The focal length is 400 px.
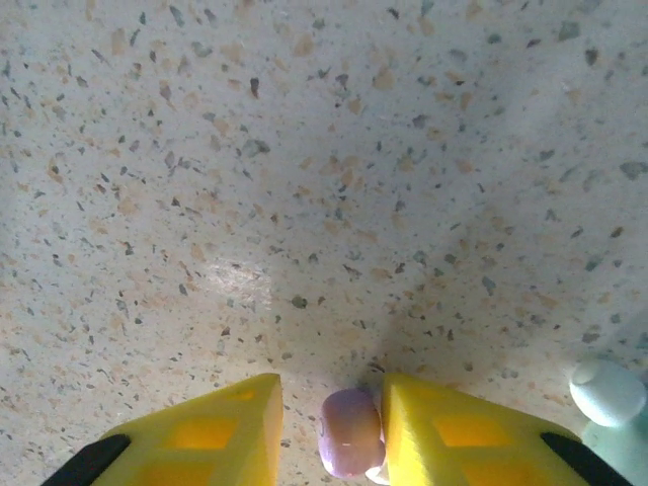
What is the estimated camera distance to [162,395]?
116 millimetres

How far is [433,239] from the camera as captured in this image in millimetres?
81

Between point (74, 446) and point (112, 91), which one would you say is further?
point (74, 446)

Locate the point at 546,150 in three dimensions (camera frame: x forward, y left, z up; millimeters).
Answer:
(71, -40, 17)

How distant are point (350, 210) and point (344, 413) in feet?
0.153

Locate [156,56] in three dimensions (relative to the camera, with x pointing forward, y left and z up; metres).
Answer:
(0.081, 0.035, 0.039)

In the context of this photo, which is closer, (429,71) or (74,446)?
(429,71)

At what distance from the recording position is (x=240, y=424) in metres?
0.067

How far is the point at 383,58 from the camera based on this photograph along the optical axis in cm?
7.2

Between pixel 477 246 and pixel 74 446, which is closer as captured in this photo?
pixel 477 246

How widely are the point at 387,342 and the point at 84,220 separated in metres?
0.081

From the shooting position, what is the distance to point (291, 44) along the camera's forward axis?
74 millimetres

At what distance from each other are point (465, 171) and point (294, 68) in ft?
0.126

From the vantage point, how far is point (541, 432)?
0.206 ft

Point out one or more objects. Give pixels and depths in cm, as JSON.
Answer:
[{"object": "earbud", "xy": [351, 435], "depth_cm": 8.9}, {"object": "table", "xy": [304, 152], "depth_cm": 8.1}]

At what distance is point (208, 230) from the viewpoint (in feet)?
0.304

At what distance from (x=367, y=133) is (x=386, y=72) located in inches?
0.45

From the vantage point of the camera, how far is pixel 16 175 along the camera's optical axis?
10.0 centimetres
